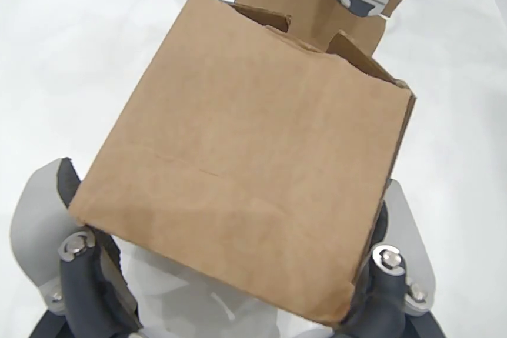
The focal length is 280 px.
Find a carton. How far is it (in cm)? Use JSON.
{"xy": [246, 160], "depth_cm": 8.5}
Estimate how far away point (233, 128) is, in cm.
8.9
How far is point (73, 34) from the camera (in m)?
0.20
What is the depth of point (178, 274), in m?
0.14
